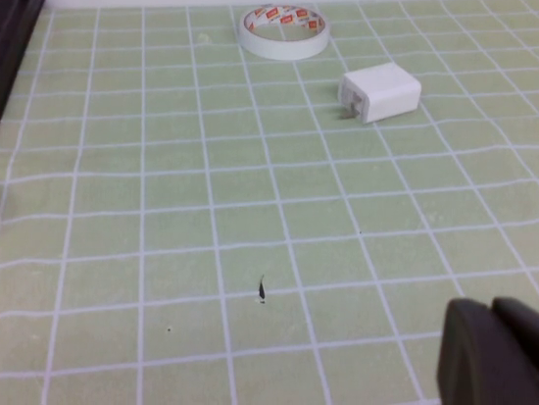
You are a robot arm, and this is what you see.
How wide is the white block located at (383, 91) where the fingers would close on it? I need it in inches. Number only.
1.8
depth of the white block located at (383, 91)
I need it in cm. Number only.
48.7
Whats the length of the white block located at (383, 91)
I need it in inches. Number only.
2.6
